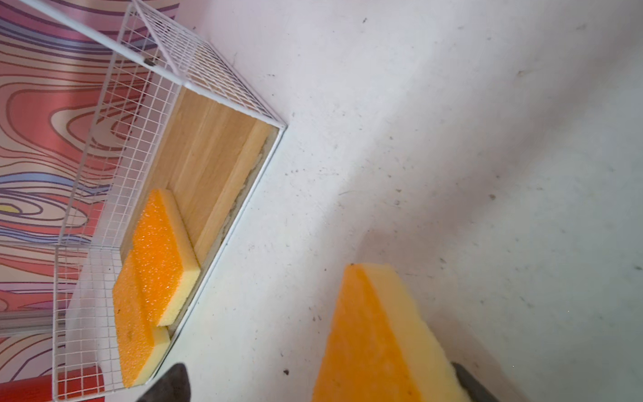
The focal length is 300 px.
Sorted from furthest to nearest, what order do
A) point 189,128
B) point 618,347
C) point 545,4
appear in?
point 189,128, point 545,4, point 618,347

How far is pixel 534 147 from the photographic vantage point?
12.8 cm

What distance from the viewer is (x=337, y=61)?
21.1cm

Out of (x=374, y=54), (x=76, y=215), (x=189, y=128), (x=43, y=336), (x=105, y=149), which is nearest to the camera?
(x=374, y=54)

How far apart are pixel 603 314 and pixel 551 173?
0.050 m

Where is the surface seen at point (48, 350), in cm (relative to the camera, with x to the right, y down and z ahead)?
(-59.3, 30.4, 63.6)

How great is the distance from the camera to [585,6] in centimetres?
12.4

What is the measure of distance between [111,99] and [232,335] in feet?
1.521

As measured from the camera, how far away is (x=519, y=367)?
0.389 ft

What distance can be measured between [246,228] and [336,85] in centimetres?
12.6

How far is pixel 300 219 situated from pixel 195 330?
6.44 inches

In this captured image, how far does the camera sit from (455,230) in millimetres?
143

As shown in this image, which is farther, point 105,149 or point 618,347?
point 105,149

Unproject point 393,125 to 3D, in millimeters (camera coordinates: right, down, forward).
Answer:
(41, -40, 174)

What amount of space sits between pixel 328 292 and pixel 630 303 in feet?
0.426

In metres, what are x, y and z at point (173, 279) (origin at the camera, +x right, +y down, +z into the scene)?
(-0.129, 0.064, 0.260)

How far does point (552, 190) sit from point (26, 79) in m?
0.633

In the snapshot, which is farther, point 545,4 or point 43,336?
point 43,336

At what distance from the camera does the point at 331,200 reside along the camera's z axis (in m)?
0.195

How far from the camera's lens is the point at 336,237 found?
0.188m

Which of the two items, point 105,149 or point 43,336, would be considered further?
point 43,336

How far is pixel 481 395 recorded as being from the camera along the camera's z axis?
78 mm

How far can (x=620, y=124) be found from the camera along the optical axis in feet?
0.367
